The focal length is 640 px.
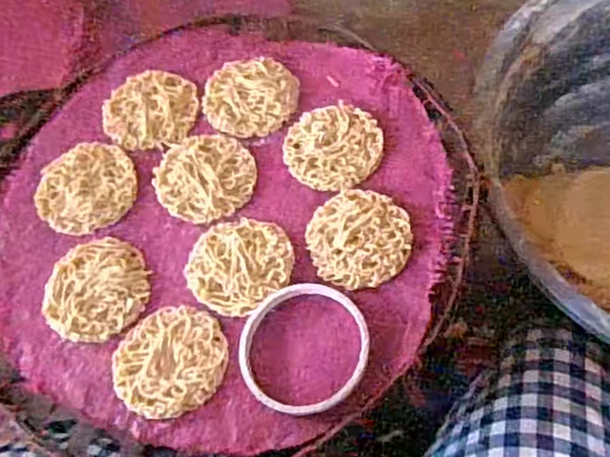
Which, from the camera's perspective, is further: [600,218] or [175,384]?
[600,218]

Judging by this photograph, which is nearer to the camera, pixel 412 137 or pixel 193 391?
pixel 193 391

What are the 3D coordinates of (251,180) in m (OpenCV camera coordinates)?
(-0.042, -0.038, 0.508)

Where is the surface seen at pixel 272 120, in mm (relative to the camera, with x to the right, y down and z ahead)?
(-26, -89, 525)

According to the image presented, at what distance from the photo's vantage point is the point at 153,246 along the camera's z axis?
0.500 metres

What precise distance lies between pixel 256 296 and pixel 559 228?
300mm

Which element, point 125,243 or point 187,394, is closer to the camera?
point 187,394

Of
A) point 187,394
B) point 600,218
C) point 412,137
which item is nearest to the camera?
point 187,394

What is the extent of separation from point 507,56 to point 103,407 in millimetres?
450

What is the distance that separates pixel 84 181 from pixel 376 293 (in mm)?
247

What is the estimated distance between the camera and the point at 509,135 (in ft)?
2.098

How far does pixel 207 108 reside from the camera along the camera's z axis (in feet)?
1.760

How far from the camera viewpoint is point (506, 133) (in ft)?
2.081

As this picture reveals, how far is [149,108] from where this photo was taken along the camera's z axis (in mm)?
541

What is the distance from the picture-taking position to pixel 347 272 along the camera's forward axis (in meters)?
0.465

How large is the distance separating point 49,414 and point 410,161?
0.316 metres

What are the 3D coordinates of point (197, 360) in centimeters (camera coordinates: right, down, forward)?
(-7.4, 9.1, 45.3)

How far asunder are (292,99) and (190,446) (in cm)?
27.5

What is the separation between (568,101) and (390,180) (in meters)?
0.372

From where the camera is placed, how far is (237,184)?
506mm

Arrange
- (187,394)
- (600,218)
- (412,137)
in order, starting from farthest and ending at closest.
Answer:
(600,218), (412,137), (187,394)

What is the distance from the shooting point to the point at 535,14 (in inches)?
23.08

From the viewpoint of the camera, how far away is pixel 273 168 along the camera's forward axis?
51.2 cm
